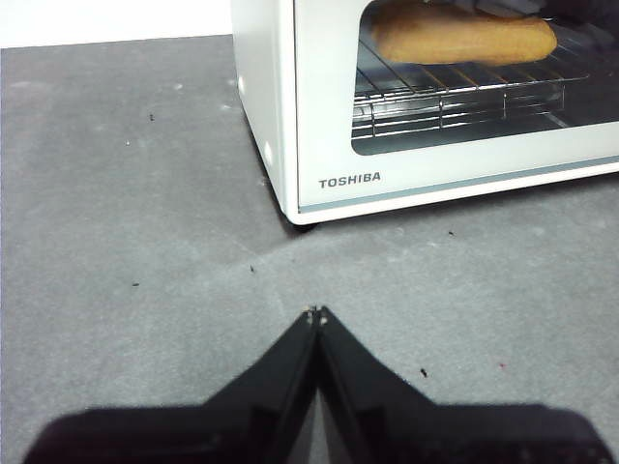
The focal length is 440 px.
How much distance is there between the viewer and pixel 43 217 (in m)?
0.33

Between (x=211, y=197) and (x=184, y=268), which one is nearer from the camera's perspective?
(x=184, y=268)

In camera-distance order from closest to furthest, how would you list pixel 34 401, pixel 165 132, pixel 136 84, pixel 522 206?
pixel 34 401 < pixel 522 206 < pixel 165 132 < pixel 136 84

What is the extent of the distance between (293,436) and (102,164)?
0.36 meters

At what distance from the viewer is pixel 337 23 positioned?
0.21 m

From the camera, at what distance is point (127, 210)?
0.34m

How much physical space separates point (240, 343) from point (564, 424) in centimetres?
20.7

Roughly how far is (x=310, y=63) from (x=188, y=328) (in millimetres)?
160

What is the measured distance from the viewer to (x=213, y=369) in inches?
9.11

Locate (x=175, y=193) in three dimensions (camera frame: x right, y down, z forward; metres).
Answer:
(-0.113, -0.031, 0.352)

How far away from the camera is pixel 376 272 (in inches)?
11.29

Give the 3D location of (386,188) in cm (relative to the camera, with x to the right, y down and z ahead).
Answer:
(4.6, -2.9, 28.8)

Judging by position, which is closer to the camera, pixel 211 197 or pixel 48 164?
pixel 211 197

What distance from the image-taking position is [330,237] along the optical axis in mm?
313

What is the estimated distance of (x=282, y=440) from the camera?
0.251 feet

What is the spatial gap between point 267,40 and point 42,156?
0.27 m

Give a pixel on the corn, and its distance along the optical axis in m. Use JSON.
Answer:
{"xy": [465, 36], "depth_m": 0.286}

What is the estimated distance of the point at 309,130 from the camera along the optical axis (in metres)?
0.24
